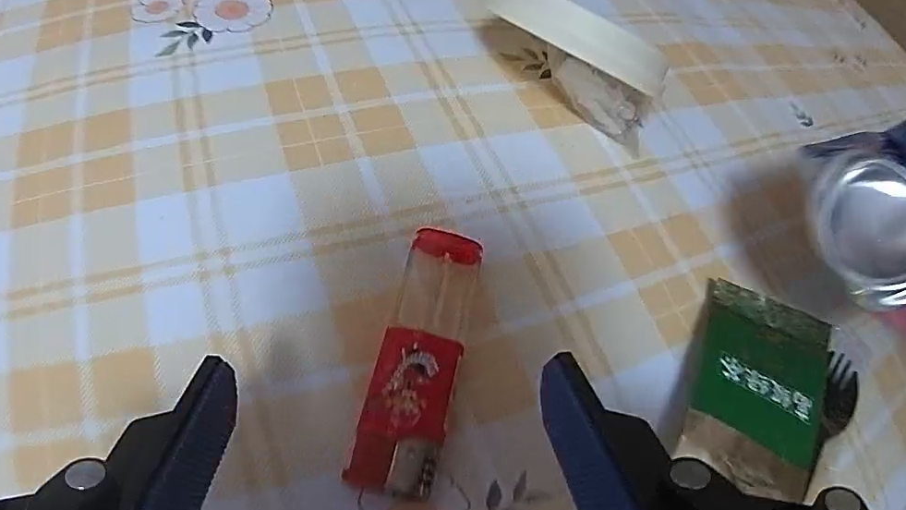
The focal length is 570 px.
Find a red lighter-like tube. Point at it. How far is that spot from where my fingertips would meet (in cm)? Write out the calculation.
Where the fingertips would meet: at (384, 362), depth ≈ 13.1 cm
Red lighter-like tube: at (406, 406), depth ≈ 14.5 cm
Forward = object depth - fingertip depth = 14.5 - 13.1 = 1.4 cm
Right of the fingertips ≈ 0.6 cm
Down from the fingertips ≈ 1.6 cm
Straight-line distance = sqrt(forward^2 + right^2 + down^2) = sqrt(1.4^2 + 0.6^2 + 1.6^2) = 2.2 cm
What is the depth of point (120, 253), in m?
0.17
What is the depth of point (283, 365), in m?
0.16
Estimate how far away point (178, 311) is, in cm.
16.3
